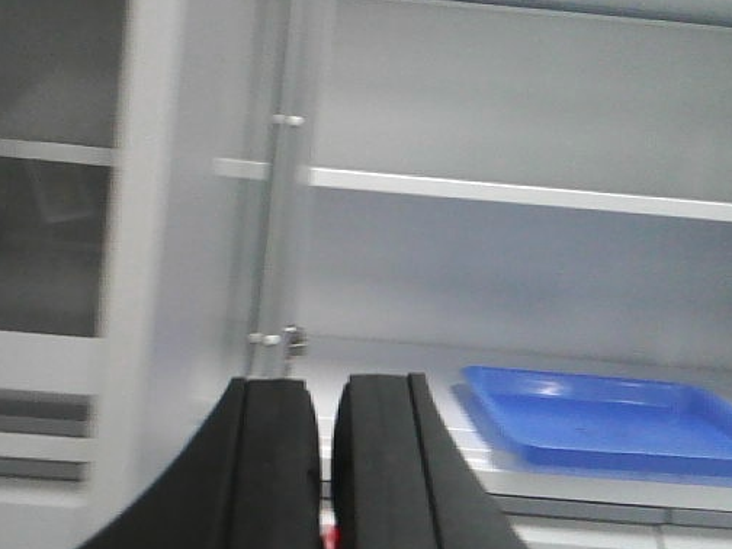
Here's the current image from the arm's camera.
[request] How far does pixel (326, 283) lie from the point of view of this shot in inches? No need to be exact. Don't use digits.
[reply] Forty-five inches
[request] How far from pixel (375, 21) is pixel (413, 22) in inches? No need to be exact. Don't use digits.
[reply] Two inches
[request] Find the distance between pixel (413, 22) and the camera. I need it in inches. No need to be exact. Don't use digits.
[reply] Forty-three inches
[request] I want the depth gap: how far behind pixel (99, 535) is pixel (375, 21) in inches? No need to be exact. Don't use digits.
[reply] Forty inches
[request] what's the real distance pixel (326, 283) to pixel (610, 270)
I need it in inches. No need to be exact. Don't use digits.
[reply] Eighteen inches
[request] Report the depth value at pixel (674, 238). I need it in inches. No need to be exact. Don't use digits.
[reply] Forty-six inches
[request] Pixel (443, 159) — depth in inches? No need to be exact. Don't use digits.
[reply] Forty-five inches
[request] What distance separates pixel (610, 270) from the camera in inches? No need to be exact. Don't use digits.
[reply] Forty-six inches
